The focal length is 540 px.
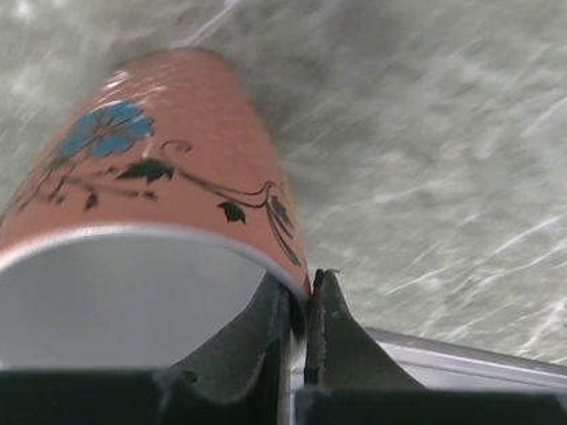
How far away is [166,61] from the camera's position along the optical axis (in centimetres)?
17.7

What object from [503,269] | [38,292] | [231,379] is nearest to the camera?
[231,379]

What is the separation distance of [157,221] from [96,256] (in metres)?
0.071

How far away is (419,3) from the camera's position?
190 mm

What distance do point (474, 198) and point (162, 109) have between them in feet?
0.581

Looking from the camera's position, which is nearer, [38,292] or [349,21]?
[38,292]

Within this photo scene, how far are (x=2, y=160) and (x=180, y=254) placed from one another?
3.66 inches

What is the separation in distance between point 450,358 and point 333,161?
0.203m

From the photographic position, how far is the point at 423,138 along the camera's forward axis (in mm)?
232

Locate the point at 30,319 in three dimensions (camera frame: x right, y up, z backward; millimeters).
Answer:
(-68, -29, -149)

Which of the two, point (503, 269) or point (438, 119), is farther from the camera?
point (503, 269)

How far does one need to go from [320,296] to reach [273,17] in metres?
0.112

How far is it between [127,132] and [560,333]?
1.143 ft

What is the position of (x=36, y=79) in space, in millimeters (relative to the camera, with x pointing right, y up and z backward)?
(-87, 47, -197)

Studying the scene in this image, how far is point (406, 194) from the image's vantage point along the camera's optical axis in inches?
10.01

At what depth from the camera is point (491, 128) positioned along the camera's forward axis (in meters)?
0.232

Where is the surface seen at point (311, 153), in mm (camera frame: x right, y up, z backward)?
(12, 26, -231)

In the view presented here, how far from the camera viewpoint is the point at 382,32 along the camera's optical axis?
196mm

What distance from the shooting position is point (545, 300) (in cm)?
33.2

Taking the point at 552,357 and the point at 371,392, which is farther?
the point at 552,357

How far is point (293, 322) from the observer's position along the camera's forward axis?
103 millimetres

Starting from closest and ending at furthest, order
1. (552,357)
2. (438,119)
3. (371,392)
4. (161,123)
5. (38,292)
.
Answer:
1. (371,392)
2. (161,123)
3. (38,292)
4. (438,119)
5. (552,357)

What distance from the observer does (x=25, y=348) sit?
0.145 meters
